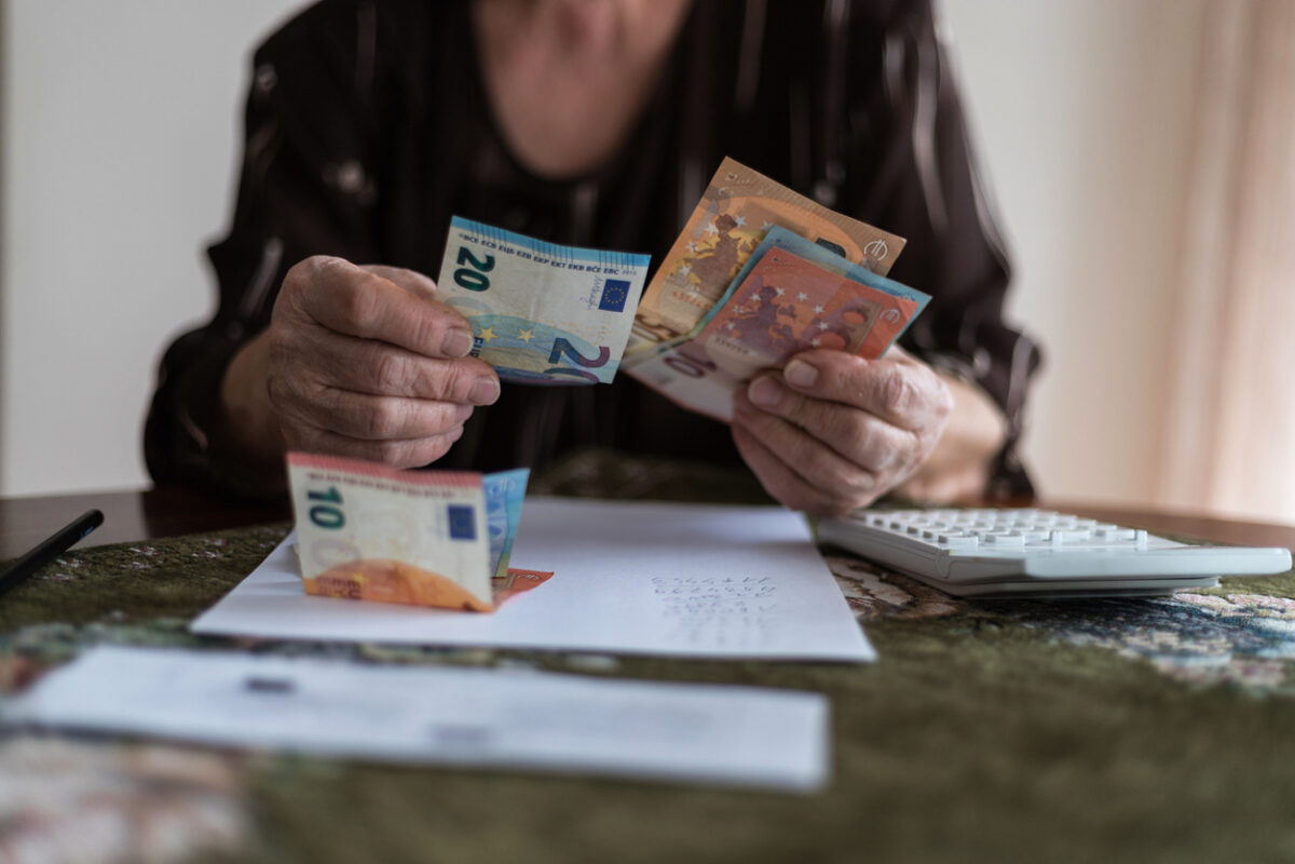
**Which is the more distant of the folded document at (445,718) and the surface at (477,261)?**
the surface at (477,261)

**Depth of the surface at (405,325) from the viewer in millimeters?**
around 596 millimetres

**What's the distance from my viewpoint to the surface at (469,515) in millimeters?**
around 510 millimetres

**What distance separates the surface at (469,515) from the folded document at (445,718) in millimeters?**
around 116 millimetres

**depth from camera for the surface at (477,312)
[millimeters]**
around 608 millimetres

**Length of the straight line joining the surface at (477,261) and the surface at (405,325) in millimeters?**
around 47 millimetres

